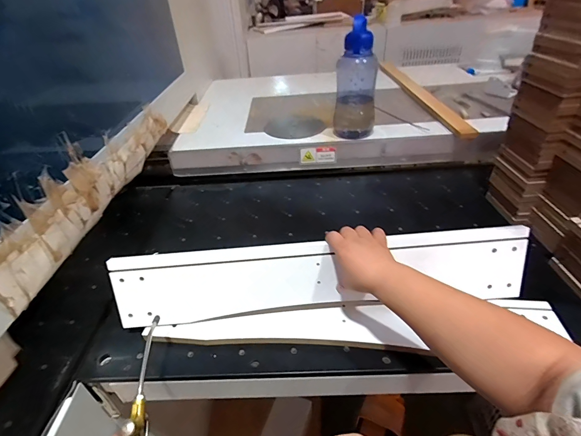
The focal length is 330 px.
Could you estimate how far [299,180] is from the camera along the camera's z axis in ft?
3.091

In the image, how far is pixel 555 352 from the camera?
0.316m

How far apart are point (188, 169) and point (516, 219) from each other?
811mm

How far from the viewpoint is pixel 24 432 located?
1.383 ft

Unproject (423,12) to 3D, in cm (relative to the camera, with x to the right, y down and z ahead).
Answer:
(93.4, -143.3, 244.6)

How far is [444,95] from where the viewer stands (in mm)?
1087

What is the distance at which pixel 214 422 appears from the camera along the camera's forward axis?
1.091m

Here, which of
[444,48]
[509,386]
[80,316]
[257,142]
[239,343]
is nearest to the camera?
[509,386]

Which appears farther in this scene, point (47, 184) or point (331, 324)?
point (331, 324)

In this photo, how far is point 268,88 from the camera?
1.310 meters

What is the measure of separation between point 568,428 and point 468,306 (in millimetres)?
160

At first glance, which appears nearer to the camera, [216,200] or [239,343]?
[239,343]

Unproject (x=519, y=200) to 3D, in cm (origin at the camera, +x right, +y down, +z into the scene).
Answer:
(47.5, -3.5, 70.1)

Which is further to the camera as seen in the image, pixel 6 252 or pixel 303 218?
pixel 303 218

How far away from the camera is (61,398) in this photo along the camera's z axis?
468mm

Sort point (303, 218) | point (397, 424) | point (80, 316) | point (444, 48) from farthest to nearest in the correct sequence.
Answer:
point (444, 48)
point (397, 424)
point (303, 218)
point (80, 316)

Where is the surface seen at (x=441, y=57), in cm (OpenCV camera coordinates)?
(106.4, -112.1, 243.5)

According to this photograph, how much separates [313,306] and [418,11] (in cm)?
258.1

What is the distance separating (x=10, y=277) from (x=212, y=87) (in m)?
1.117

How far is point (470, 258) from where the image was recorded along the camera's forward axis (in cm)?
53.6

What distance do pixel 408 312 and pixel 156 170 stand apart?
1131 millimetres

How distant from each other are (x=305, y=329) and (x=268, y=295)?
8.3cm

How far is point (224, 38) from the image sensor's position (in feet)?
6.300
